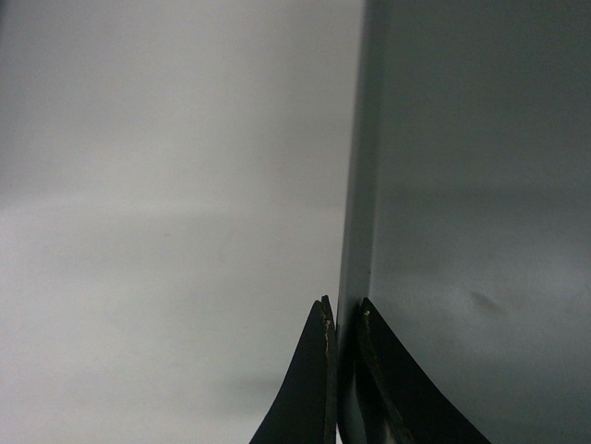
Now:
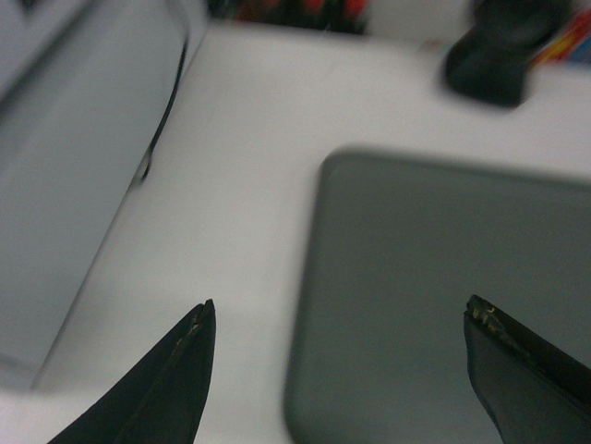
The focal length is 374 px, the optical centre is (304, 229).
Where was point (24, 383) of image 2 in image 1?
[6, 141]
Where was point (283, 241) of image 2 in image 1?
out of view
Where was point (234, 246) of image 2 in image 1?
out of view
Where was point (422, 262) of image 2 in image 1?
out of view
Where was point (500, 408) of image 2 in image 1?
on the gripper
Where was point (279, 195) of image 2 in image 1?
out of view
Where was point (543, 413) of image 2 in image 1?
on the gripper
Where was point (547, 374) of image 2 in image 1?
on the gripper
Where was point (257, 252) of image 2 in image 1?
out of view
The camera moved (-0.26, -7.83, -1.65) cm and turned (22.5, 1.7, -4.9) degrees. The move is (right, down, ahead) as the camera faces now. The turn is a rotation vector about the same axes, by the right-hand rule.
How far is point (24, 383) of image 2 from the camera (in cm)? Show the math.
In image 1: (6, 141)
Lens distortion: small
With the camera's turn undone = (6, 141) rotated by (-22.5, -1.7, 4.9) degrees = (-2, 264)
Shift in y = 264 - 383 = -119 px
Pixels from centre = 264 - 229 = 35 px
Depth = (focal length * move down - pixels from centre * move ahead) / shift = (374 * (-7.83) - 35 * (-1.65)) / (-119) = (-2928.42 - (-57.75)) / (-119) = -2870.67 / (-119) = 24.1 cm
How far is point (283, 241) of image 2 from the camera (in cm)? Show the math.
In image 1: out of view, so can't triangulate
Depth by eye: about 32.1 cm
